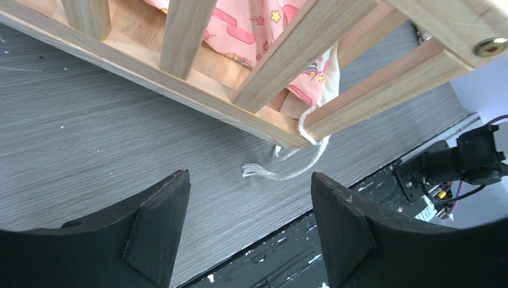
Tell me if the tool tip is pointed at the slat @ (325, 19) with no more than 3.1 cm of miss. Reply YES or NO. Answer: NO
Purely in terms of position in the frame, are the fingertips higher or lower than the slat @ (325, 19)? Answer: lower
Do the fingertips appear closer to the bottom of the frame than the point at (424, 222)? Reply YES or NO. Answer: NO
